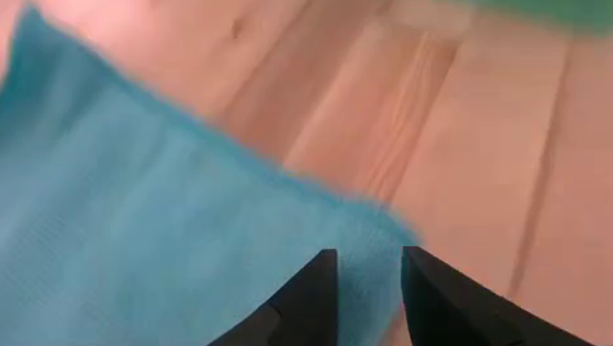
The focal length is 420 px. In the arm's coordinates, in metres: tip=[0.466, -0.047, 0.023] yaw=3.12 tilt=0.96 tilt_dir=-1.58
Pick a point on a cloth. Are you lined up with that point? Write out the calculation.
Cloth: pixel (110, 233)
Spot straight below the gripper: (364, 297)
Gap right in the picture ≈ -0.087 m
Gap up in the picture ≈ 0.025 m
Picture right, in the arm's axes = (cos(yaw), sin(yaw)) = (cos(3.12), sin(3.12)) = (-1.000, 0.022)
Picture up, in the arm's axes = (-sin(yaw), cos(yaw)) = (-0.022, -1.000)
Move = gap right · picture right + gap up · picture up = -0.087 · (-1.000, 0.022) + 0.025 · (-0.022, -1.000) = (0.086, -0.027) m
Goal = tip + move = (0.466, -0.047) + (0.086, -0.027) = (0.552, -0.074) m
Distance to move = √(0.086² + (-0.027)²) = 0.090 m
Lined up (within 0.02 m)? 0.090 ≥ 0.02, so no
